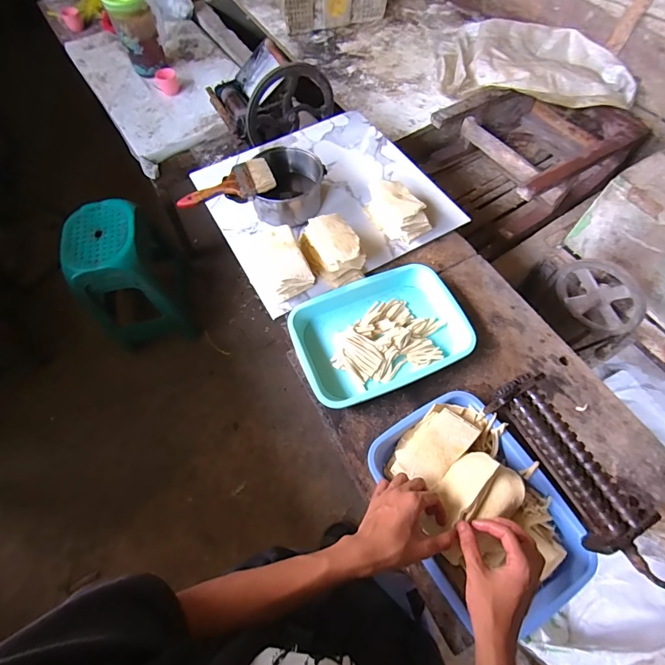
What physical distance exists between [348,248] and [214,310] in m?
1.179

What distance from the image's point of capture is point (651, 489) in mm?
616

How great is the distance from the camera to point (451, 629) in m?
0.538

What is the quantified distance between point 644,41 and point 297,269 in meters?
1.539

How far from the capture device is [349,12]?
1.648m

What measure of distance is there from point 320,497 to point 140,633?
1.161 m

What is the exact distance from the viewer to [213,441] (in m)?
1.516

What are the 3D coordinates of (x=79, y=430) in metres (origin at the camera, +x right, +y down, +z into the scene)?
(-1.027, 0.398, 1.561)

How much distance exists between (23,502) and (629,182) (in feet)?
6.764

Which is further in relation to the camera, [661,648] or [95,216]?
[95,216]

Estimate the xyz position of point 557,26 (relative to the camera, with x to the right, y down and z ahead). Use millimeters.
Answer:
(866, -1179, 1484)

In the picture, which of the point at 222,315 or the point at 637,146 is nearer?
the point at 637,146

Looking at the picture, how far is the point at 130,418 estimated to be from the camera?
1.580 metres

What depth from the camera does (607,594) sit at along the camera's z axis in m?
1.060

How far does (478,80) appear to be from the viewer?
4.530ft

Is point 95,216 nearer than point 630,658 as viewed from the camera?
No

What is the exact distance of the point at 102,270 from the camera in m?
1.259

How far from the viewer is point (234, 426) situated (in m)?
1.543

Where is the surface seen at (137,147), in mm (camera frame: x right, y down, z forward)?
(-744, -706, 1468)

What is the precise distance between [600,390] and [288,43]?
5.829ft

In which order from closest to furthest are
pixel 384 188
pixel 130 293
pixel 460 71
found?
pixel 384 188, pixel 460 71, pixel 130 293

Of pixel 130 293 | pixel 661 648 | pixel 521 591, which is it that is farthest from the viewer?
pixel 130 293

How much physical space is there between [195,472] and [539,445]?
4.397ft
